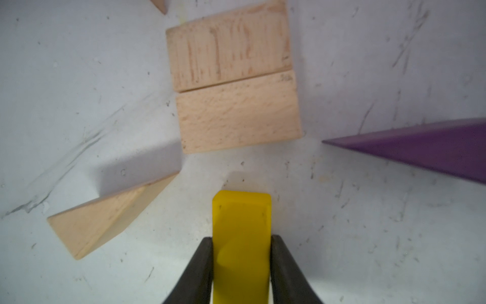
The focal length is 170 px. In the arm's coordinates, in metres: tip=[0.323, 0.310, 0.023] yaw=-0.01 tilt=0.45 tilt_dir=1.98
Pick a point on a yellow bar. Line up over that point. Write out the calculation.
Yellow bar: pixel (242, 210)
Going straight down, the gripper lands at: (241, 246)
Error right in the image ≈ 0.003 m
Error up in the image ≈ 0.023 m
Image right, in the arm's axes = (cos(yaw), sin(yaw)) = (cos(-0.01), sin(-0.01)) = (1.000, -0.010)
Image up, in the arm's axes = (-sin(yaw), cos(yaw)) = (0.010, 1.000)
Move = error right · image right + error up · image up = 0.003 · (1.000, -0.010) + 0.023 · (0.010, 1.000) = (0.003, 0.023) m
Goal = tip + move = (0.323, 0.310) + (0.003, 0.023) = (0.326, 0.333) m
Distance to move = √(0.003² + 0.023²) = 0.023 m
Lined up to begin with (within 0.02 m)? 0.023 ≥ 0.02, so no
